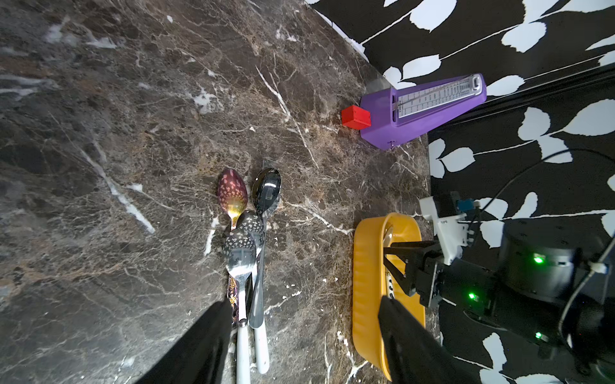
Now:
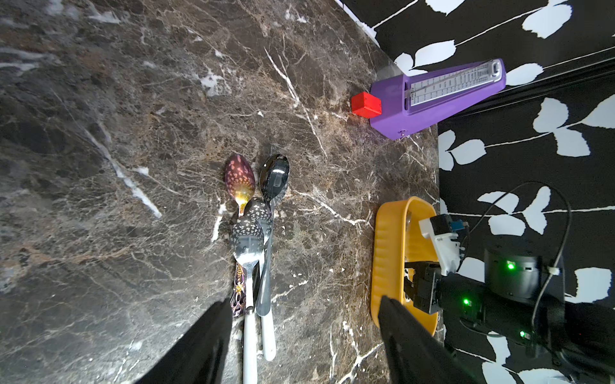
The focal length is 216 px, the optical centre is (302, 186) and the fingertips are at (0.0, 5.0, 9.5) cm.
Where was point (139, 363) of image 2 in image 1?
[131, 379]
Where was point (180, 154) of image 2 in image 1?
[173, 170]
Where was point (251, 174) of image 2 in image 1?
[244, 188]
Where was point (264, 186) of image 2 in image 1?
[256, 199]
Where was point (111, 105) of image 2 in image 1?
[106, 126]
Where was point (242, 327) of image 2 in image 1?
[235, 340]
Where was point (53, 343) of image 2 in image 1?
[44, 361]
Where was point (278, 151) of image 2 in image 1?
[270, 164]
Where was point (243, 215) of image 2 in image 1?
[236, 228]
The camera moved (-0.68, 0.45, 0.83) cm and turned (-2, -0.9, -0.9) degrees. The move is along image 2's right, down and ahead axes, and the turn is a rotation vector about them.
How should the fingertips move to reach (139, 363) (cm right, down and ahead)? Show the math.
Match in image 1: (131, 379)
Lens distortion: small
With the camera's turn undone = (131, 379) rotated by (2, 0.9, 0.9) degrees = (139, 361)
Shift in y = 361 - 363 = -2 px, too small to triangulate
Depth by eye ≈ 18.3 cm
Right of the camera ≈ -13.8 cm
Down from the camera ≈ 14.1 cm
From the fingertips = (right, down, depth) - fingertips = (-13.8, 14.1, 18.3) - (0.0, 5.0, 9.5) = (-13.8, 9.1, 8.8) cm
Between the fingers? no
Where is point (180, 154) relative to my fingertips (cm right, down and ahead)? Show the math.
Match in image 1: (173, 170)
Lens distortion: small
With the camera's turn undone = (173, 170) rotated by (2, 0.9, 0.9) degrees = (177, 161)
Shift in y = 161 - 154 = 7 px, too small to triangulate
Depth by eye ≈ 21.4 cm
Right of the camera ≈ -12.1 cm
Down from the camera ≈ -3.0 cm
From the fingertips = (right, down, depth) - fingertips = (-12.1, -3.0, 21.4) - (0.0, 5.0, 9.5) = (-12.1, -8.0, 11.9) cm
Between the fingers? no
